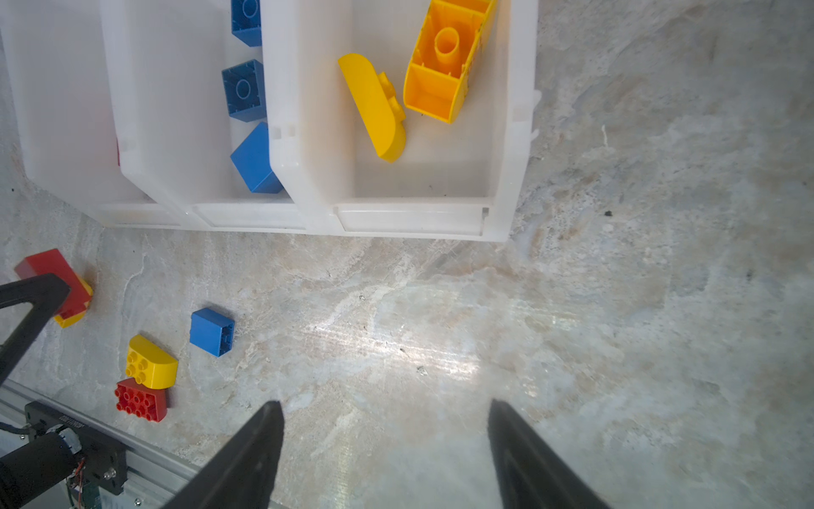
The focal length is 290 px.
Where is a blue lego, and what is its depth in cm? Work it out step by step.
Location: (213, 327)
Edge pixels: (191, 322), (232, 341)
Size in pixels = sqrt((232 - 191)**2 + (341 - 322)**2) = 45 px
Actual size ~ 4.3 cm
Distance from the camera = focal length * actual size / size in pixels = 290 * 4.3 / 45 = 27.7 cm
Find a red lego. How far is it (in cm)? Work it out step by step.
Location: (142, 401)
Edge pixels: (115, 390), (166, 408)
Size in pixels = sqrt((166 - 115)**2 + (408 - 390)**2) = 54 px
Actual size ~ 6.2 cm
Distance from the camera = focal length * actual size / size in pixels = 290 * 6.2 / 54 = 33.3 cm
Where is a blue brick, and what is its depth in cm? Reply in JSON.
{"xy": [250, 156], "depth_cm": 21.2}
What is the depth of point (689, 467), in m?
0.186
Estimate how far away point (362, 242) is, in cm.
23.4
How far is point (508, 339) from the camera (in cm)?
21.0
